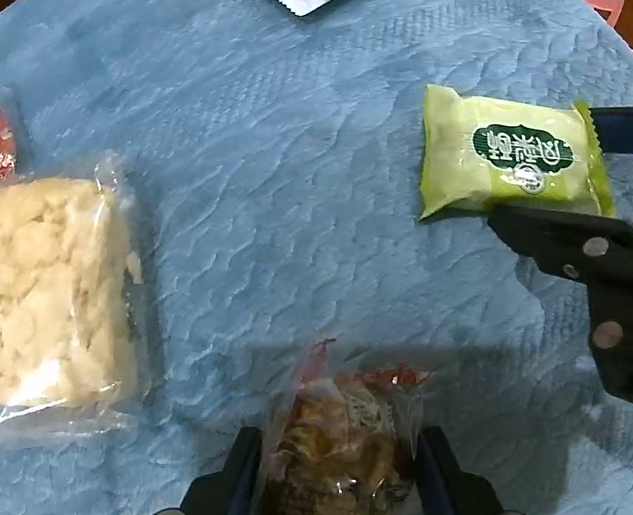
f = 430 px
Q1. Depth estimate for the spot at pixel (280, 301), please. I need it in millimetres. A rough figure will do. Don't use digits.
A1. one hundred thirty-six millimetres

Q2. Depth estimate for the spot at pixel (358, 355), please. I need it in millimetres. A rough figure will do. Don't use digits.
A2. one hundred thirty-one millimetres

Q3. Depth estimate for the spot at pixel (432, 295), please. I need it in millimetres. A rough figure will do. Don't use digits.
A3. one hundred thirty-six millimetres

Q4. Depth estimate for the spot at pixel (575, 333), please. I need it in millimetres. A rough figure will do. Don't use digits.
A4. one hundred thirty-four millimetres

